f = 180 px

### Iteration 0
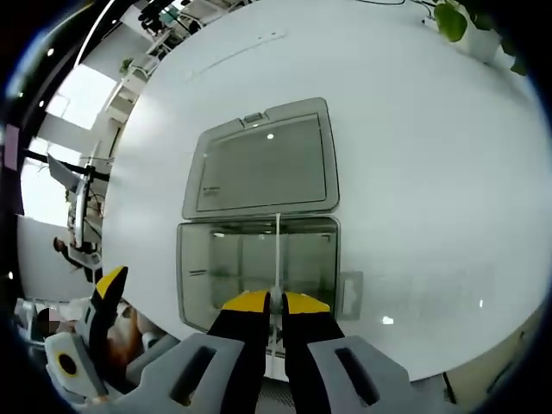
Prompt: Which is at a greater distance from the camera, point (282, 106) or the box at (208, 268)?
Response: the box at (208, 268)


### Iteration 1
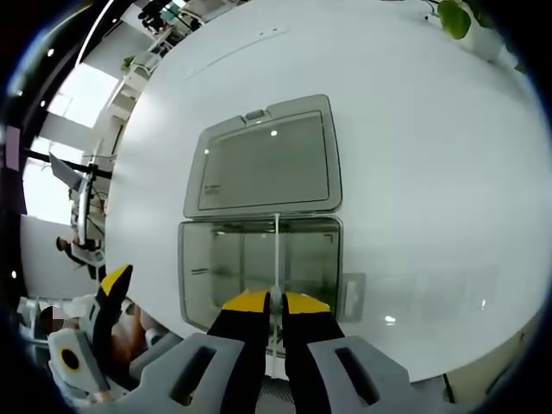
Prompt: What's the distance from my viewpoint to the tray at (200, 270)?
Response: 19.4 cm

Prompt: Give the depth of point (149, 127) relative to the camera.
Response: 37.7 cm

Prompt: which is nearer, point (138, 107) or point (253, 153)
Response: point (253, 153)

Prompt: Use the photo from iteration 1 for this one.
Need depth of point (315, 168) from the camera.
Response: 14.2 cm

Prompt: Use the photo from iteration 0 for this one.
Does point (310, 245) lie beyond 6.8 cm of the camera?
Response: yep

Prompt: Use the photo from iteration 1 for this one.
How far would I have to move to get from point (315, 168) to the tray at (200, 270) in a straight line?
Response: 16.8 cm

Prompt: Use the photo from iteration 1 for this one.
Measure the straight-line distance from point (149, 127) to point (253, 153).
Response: 42.5 cm

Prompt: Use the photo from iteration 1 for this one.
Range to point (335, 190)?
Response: 12.5 cm

